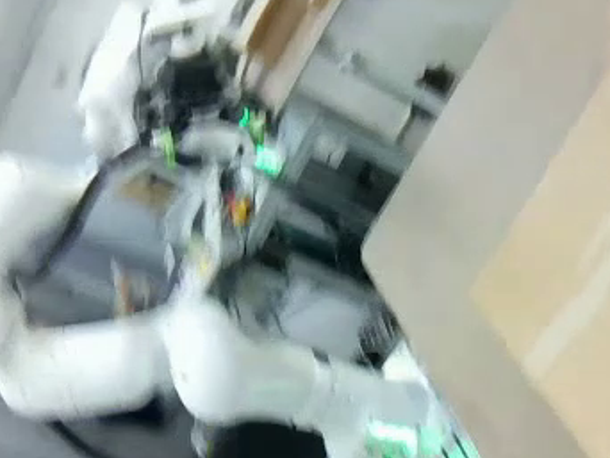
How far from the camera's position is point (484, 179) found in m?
0.814

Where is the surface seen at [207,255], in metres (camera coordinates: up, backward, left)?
(-0.092, -2.294, 0.350)

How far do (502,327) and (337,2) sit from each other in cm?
171.2

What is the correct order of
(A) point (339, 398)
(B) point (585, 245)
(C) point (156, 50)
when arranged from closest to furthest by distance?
(B) point (585, 245)
(C) point (156, 50)
(A) point (339, 398)

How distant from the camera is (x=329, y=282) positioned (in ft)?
7.670

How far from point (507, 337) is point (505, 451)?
0.527ft

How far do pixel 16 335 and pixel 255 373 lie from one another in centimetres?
30.2

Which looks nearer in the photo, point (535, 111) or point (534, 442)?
point (534, 442)

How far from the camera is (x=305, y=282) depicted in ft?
7.658

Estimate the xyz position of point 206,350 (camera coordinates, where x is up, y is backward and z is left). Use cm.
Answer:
(-14.5, -76.8, 12.3)

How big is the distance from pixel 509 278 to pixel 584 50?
37.8cm

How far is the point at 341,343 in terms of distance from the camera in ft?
7.968

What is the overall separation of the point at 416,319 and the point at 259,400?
0.228 m

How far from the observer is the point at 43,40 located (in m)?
5.309

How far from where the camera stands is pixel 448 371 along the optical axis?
714 millimetres

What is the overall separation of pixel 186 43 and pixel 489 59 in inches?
18.77

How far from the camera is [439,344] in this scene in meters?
0.752

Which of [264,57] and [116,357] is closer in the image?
[116,357]

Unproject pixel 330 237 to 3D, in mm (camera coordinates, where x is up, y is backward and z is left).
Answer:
(-36, -2678, -106)

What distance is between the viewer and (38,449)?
344.5 centimetres

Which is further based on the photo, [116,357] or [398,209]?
[398,209]

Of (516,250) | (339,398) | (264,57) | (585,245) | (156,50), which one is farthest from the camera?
(264,57)

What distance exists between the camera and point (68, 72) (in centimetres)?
546.2
